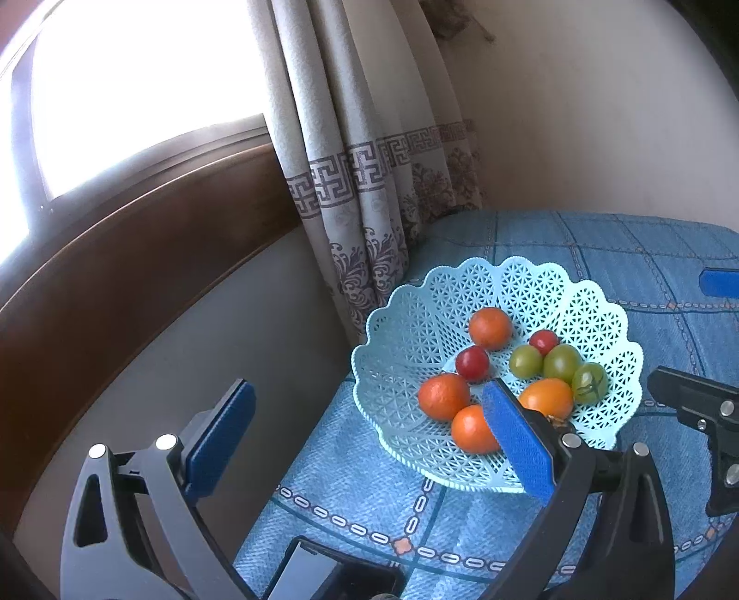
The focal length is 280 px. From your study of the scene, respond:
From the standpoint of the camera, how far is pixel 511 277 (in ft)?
0.829

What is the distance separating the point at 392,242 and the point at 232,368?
0.217m

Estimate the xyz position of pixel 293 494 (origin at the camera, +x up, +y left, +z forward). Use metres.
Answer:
(-0.143, 0.055, 0.174)

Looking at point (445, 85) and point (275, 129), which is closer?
point (275, 129)

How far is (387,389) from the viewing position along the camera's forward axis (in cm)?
20.7

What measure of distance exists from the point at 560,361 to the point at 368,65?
0.453m

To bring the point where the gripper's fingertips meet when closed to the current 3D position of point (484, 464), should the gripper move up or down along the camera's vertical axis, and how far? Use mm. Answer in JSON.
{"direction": "down", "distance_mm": 67}

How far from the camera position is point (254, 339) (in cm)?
29.6

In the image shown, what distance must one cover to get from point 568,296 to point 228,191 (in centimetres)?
34.9

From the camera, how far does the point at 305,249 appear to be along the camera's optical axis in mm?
355

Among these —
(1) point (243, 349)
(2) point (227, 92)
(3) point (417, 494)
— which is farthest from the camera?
(2) point (227, 92)

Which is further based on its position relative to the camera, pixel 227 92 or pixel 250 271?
pixel 227 92

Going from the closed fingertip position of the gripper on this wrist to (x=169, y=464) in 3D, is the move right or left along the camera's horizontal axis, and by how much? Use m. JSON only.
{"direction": "left", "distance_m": 0.054}

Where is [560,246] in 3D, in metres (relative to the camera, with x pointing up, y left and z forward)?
(0.081, -0.270, 0.330)

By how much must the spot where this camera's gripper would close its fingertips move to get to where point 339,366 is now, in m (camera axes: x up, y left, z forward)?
(-0.058, 0.041, 0.282)

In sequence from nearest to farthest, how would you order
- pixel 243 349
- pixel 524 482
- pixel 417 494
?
1. pixel 524 482
2. pixel 417 494
3. pixel 243 349

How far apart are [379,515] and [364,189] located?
278 mm

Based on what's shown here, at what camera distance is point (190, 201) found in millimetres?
221

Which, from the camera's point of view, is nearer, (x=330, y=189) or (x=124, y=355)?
(x=124, y=355)

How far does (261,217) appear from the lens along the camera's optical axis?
29.7cm

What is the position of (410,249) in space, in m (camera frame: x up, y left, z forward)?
(0.081, -0.063, 0.418)

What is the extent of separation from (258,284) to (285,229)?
0.251 ft

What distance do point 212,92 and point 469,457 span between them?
0.543m

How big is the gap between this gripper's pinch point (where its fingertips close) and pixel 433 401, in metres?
0.076

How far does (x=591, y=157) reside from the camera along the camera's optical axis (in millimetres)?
727

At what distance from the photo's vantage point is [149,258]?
0.634 ft

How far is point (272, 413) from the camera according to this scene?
1.024 ft
